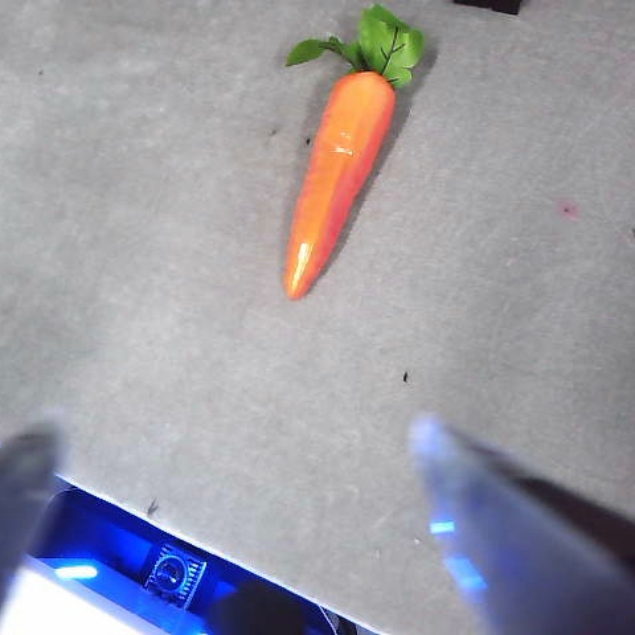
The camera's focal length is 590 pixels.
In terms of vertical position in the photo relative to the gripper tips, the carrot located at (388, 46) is further up.
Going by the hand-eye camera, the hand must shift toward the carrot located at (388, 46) up.
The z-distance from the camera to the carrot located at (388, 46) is 36.1 centimetres.
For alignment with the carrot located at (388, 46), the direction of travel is right.
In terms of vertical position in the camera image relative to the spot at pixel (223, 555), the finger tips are further up.
